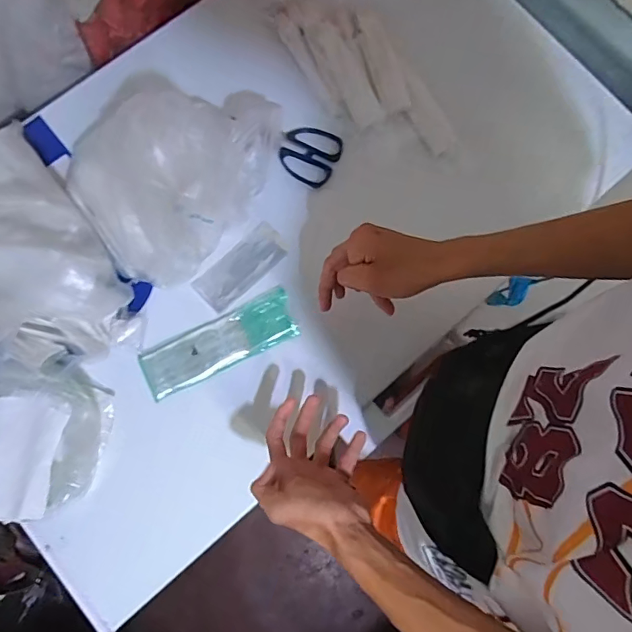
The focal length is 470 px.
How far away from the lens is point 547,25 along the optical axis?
0.715 m

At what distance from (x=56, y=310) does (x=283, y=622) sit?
1.220 meters

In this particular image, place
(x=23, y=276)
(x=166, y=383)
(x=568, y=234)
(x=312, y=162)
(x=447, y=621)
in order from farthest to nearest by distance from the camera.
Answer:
1. (x=312, y=162)
2. (x=166, y=383)
3. (x=23, y=276)
4. (x=568, y=234)
5. (x=447, y=621)

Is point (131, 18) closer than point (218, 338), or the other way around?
point (218, 338)

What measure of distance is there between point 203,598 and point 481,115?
1.367 m

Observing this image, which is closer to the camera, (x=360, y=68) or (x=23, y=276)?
(x=23, y=276)

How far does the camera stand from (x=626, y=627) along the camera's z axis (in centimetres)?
23.9

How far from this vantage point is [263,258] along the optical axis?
1.996 feet

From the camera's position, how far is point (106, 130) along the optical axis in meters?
0.505

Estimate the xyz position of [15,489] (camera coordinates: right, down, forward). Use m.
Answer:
(-0.325, 0.187, 0.487)

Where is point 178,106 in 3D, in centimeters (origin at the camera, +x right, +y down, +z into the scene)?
(-15.5, -23.4, 51.1)

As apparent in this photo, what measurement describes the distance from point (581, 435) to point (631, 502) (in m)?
0.069

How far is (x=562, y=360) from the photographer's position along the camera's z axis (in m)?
0.403

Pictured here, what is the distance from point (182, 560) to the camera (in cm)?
55.1

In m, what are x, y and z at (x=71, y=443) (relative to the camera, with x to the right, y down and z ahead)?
(-0.291, 0.150, 0.538)

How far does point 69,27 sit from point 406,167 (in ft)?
1.615

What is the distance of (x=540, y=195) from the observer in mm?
652

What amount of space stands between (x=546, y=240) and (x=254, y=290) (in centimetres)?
32.5

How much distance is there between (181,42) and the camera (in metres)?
0.636

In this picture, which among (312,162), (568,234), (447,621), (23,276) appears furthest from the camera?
(312,162)

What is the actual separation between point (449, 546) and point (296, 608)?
1.090 metres

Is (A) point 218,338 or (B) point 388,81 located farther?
(B) point 388,81

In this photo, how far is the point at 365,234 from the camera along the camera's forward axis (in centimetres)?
46.8
